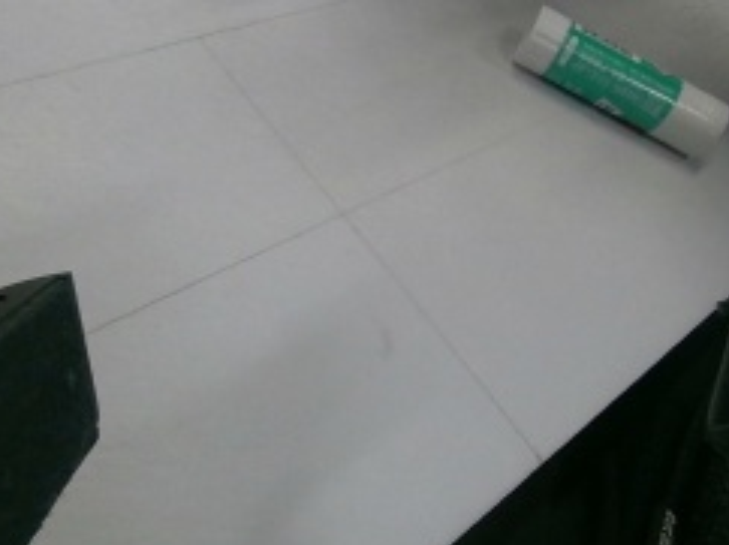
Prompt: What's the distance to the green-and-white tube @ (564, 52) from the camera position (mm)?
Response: About 279mm from the camera.

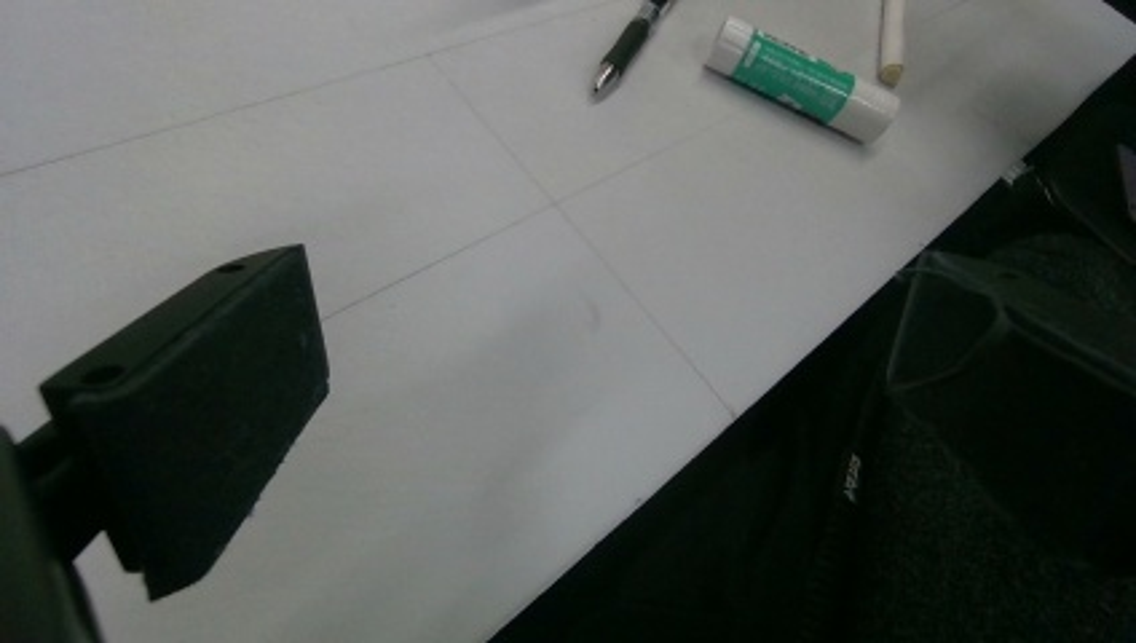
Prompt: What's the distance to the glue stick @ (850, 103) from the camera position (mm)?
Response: About 284mm from the camera.

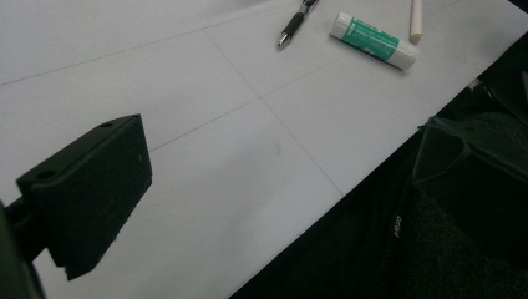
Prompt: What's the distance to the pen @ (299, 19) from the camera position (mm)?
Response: About 287mm from the camera.

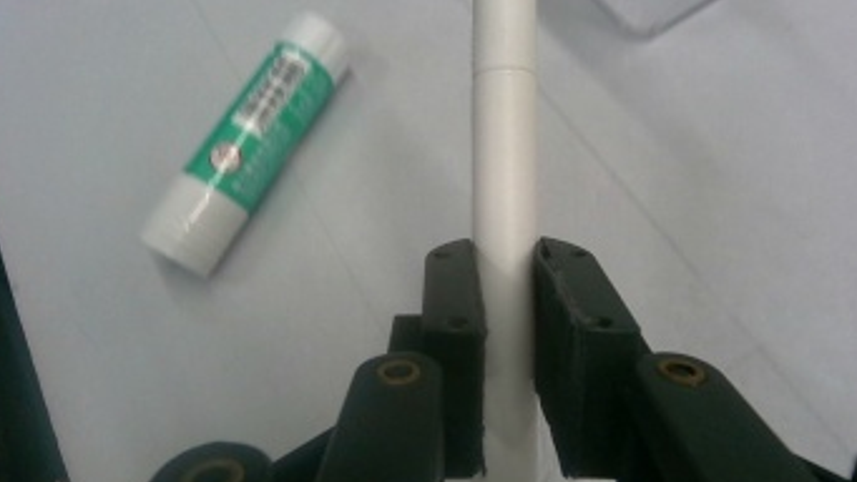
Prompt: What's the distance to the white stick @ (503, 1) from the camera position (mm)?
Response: About 94mm from the camera.

